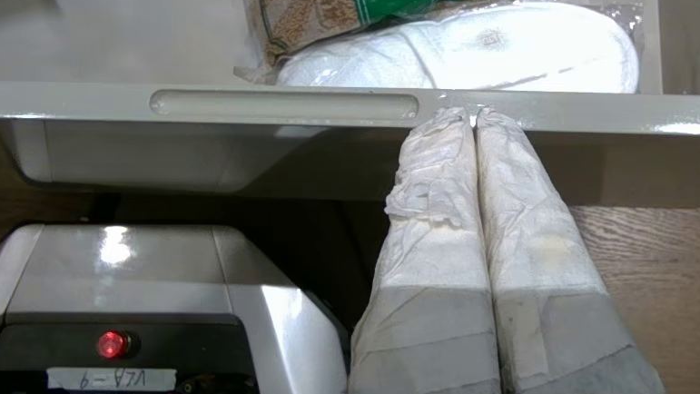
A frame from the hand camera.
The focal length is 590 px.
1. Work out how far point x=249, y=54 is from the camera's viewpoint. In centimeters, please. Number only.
43.8
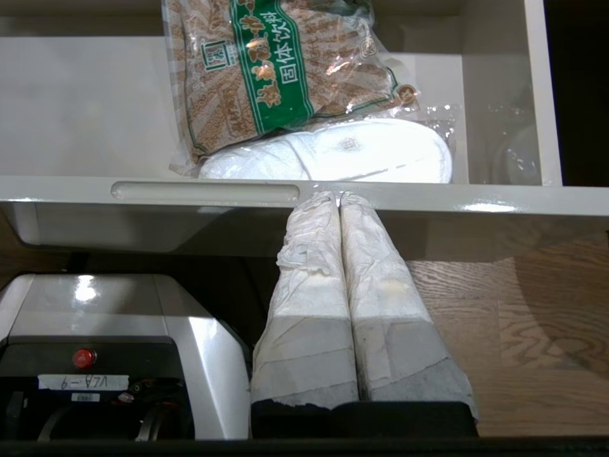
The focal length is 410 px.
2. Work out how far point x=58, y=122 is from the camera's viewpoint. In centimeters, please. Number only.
44.9
